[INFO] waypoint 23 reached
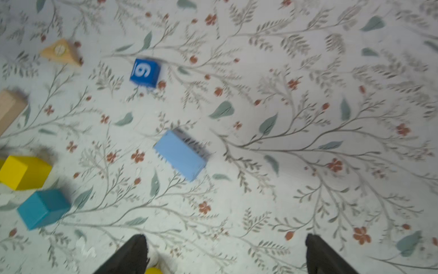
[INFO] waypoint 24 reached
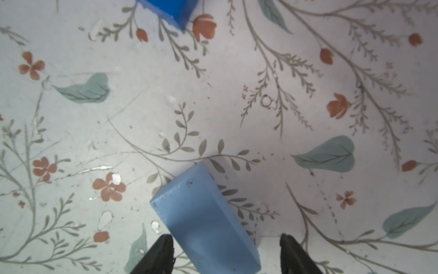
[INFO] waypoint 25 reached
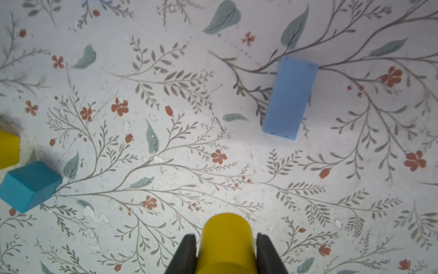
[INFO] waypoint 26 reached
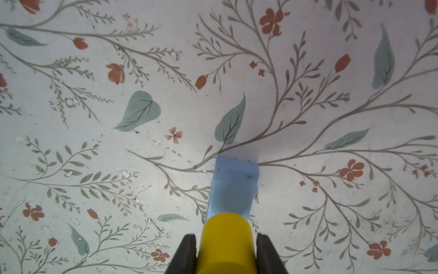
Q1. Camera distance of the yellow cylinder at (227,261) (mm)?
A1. roughly 77 mm

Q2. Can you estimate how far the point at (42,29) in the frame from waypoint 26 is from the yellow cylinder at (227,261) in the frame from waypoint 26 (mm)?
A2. roughly 155 mm

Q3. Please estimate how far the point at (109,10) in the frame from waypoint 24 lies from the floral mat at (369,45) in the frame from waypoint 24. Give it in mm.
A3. roughly 129 mm

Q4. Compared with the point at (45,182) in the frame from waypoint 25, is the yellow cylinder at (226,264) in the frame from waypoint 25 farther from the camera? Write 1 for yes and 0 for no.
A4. 0

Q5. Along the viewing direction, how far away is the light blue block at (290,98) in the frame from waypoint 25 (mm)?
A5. roughly 153 mm

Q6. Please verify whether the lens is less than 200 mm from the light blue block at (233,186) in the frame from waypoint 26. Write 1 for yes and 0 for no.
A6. 1

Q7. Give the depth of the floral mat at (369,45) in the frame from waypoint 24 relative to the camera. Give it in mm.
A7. roughly 92 mm

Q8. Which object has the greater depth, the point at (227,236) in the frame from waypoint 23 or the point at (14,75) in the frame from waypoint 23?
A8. the point at (14,75) in the frame from waypoint 23

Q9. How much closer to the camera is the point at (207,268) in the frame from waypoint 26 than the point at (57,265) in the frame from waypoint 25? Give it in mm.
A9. 157 mm

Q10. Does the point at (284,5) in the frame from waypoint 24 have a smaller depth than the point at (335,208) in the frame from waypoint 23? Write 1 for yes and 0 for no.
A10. 1

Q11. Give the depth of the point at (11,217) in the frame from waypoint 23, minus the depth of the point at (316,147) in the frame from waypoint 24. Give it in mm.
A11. 155 mm

